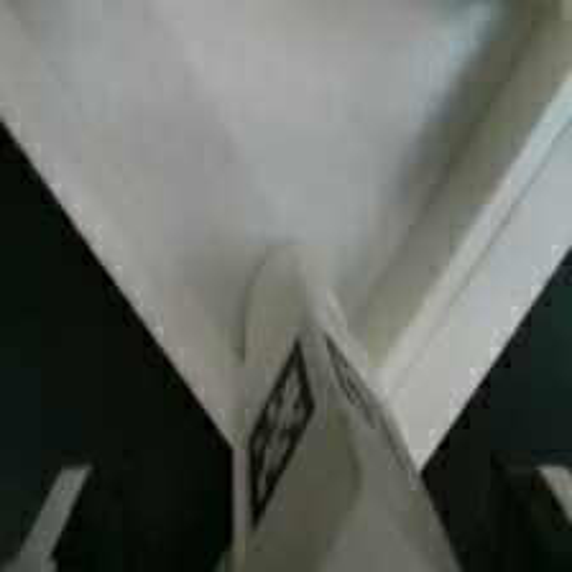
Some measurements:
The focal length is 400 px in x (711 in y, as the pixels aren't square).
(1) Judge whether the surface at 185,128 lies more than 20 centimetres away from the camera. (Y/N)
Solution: N.
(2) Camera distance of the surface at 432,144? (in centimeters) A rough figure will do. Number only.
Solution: 15
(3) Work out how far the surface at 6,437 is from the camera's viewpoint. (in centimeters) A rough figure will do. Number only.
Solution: 14
